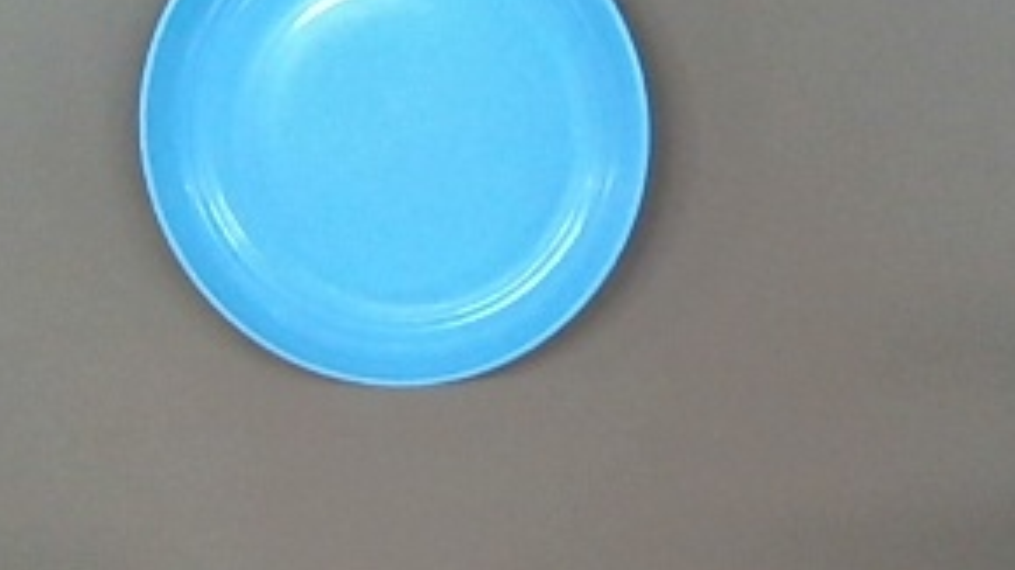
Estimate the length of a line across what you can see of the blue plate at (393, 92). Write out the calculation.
Physical span ~ 19.8 cm
Edge pixels: (141, 127), (649, 127)
Span in the image = 649 - 141 = 508 px
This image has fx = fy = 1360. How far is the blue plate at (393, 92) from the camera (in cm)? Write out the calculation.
Distance from the camera = focal length * physical span / span in the image = 1360 * 19.8 / 508 = 53.0 cm
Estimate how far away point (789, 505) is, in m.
0.586
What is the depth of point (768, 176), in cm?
54.7
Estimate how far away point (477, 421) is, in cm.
58.1
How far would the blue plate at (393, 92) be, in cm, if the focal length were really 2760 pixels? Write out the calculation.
Distance from the camera = focal length * physical span / span in the image = 2760 * 19.8 / 508 = 107.6 cm
